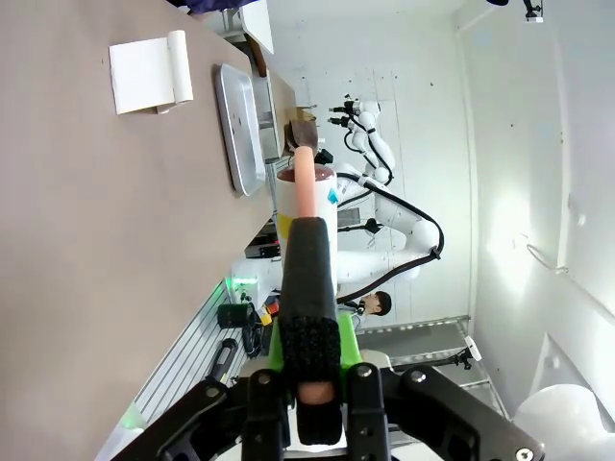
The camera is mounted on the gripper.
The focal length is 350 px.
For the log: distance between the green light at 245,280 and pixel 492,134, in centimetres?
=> Just about 312.9 centimetres.
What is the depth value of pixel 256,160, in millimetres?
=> I'd estimate 1118 millimetres.
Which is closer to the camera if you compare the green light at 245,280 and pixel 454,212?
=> The green light at 245,280 is nearer.
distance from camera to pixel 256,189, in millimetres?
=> It's 1002 millimetres away.
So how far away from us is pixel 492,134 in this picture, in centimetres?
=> Around 311.9 centimetres.
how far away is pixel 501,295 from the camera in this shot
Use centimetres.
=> Looks like 337.2 centimetres.
